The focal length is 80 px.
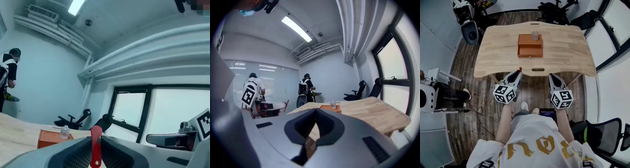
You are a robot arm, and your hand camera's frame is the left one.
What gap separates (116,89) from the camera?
6.623 ft

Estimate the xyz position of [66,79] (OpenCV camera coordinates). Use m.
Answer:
(-1.183, -0.158, 2.199)

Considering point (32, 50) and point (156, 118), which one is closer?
point (156, 118)

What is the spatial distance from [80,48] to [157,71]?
85.54 inches

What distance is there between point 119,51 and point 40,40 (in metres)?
2.352

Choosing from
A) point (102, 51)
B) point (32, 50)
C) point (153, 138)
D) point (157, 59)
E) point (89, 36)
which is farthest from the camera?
point (102, 51)

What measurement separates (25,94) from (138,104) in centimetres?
276.0

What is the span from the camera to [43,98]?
1.682m

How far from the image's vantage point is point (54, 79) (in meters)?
1.959

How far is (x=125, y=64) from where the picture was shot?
4.764 feet

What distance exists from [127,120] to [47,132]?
4.867ft

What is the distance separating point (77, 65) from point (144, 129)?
2.547 metres

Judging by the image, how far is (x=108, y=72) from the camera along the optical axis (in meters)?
1.894

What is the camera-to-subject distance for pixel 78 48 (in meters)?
2.287

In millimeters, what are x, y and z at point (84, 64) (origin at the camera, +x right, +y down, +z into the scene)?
(-715, -706, 2698)

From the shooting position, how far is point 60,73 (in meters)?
2.090

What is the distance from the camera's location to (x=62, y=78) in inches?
83.73

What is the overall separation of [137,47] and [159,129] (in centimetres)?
133.1

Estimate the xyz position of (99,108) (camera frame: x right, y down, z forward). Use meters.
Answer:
(-0.134, 0.590, 1.795)

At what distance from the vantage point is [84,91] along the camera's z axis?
2.228 m

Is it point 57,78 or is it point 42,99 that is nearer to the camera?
point 42,99

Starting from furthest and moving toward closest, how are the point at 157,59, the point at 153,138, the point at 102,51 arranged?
the point at 102,51 → the point at 157,59 → the point at 153,138

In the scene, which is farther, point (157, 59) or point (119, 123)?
point (119, 123)
